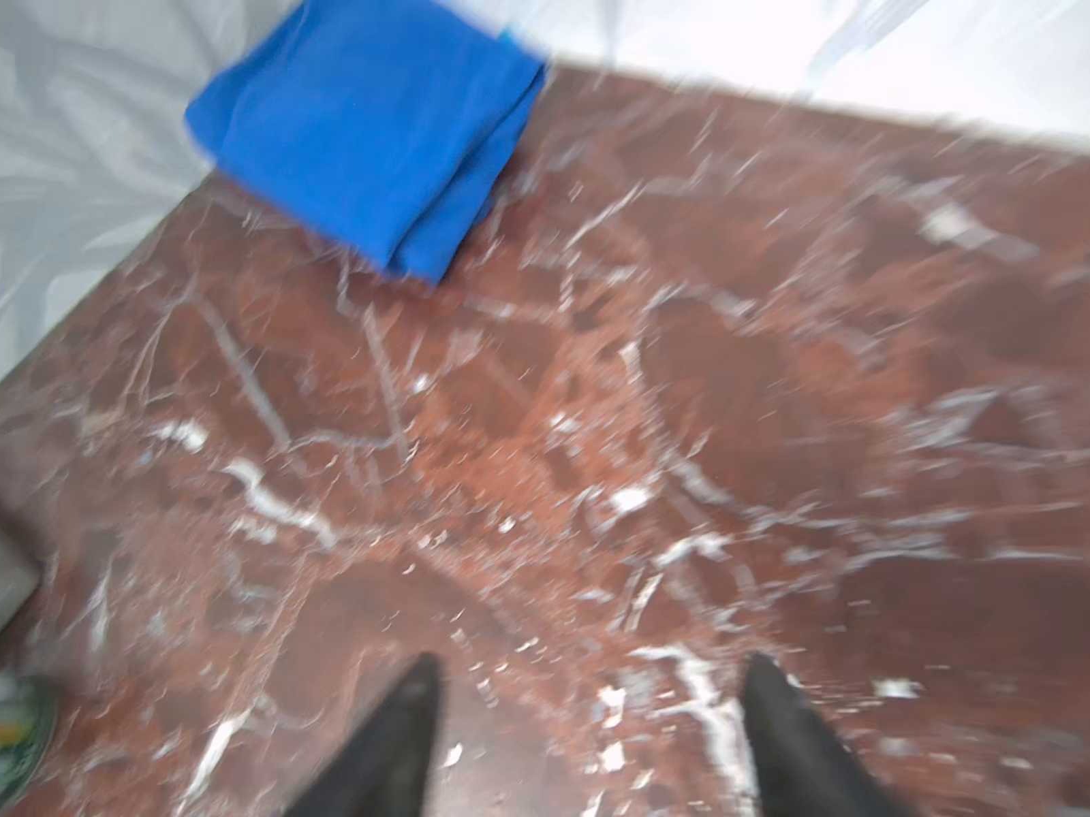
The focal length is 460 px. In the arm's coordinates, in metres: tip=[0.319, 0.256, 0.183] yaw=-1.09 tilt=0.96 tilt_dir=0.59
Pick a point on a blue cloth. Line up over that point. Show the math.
Blue cloth: at (365, 120)
Spot straight below the gripper: (632, 669)
Error right in the picture ≈ -0.194 m
Error up in the picture ≈ 0.368 m
Picture right, in the arm's axes = (cos(yaw), sin(yaw)) = (cos(-1.09), sin(-1.09)) = (0.462, -0.887)
Picture up, in the arm's axes = (-sin(yaw), cos(yaw)) = (0.887, 0.462)
Move = error right * picture right + error up * picture up = -0.194 * (0.462, -0.887) + 0.368 * (0.887, 0.462) = (0.237, 0.342) m
Target = tip + move = (0.319, 0.256) + (0.237, 0.342) = (0.556, 0.598) m
Length of the move = sqrt(0.237^2 + 0.342^2) = 0.416 m
Lined up before the move (within 0.02 m)? 0.416 >= 0.02, so no
